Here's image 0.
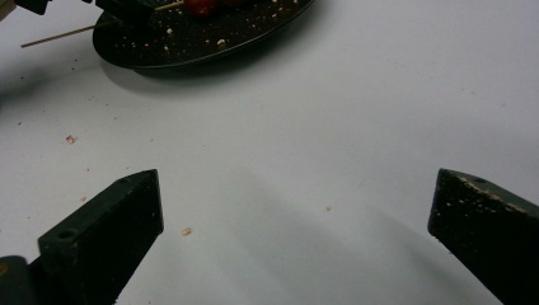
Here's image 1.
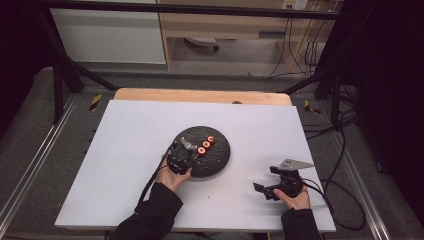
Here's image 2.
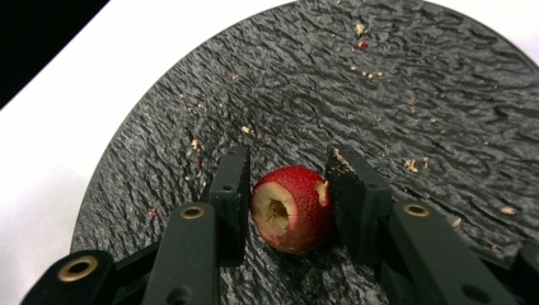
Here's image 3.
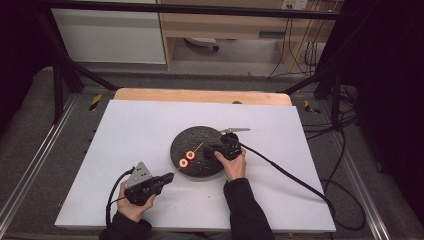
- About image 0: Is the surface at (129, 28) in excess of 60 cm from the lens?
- No
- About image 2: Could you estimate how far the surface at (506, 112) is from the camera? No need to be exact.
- 9 cm
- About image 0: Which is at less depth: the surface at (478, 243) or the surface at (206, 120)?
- The surface at (478, 243)
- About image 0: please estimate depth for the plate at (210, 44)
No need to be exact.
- 20 cm
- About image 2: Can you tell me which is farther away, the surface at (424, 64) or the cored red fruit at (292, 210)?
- The surface at (424, 64)
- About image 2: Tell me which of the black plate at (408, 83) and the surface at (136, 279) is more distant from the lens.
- The black plate at (408, 83)
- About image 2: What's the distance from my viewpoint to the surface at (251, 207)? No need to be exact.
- 9 cm
